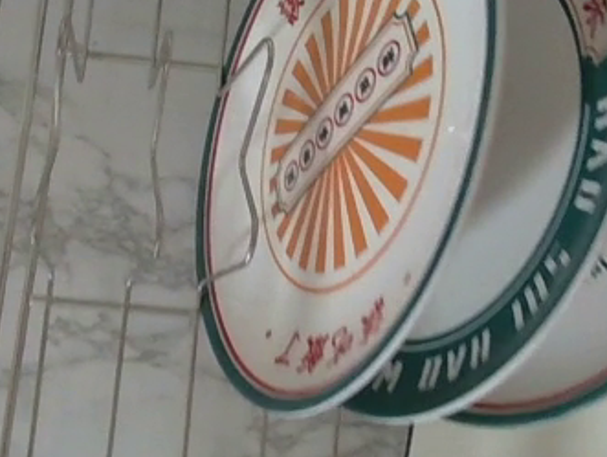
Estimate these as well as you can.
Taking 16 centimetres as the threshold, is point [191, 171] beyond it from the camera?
Yes.
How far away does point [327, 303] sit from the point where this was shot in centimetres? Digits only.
23.1
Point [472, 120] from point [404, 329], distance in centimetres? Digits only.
5.1
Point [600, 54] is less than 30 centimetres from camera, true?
Yes.
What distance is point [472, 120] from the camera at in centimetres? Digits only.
16.8
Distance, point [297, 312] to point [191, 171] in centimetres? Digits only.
11.4
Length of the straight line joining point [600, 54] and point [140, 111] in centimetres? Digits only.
21.2
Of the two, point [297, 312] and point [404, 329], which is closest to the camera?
point [404, 329]
